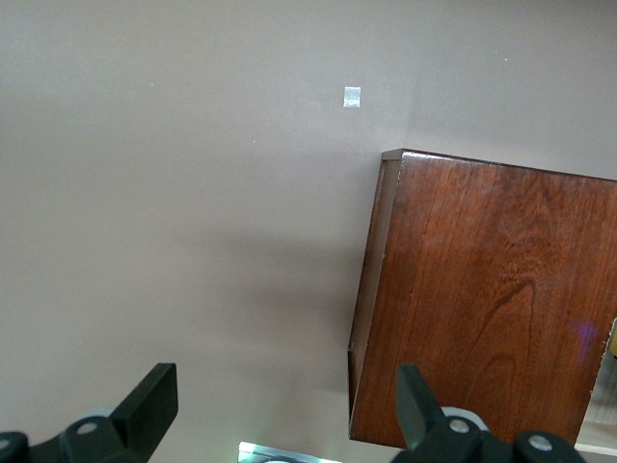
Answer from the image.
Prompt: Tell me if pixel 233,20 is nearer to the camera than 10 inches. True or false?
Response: False

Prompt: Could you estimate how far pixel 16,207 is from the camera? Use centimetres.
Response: 64.0

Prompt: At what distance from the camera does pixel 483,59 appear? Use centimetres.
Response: 54.5

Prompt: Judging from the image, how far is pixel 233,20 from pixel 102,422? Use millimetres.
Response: 586

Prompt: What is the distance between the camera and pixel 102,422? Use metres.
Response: 0.115

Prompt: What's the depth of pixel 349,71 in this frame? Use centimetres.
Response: 56.1

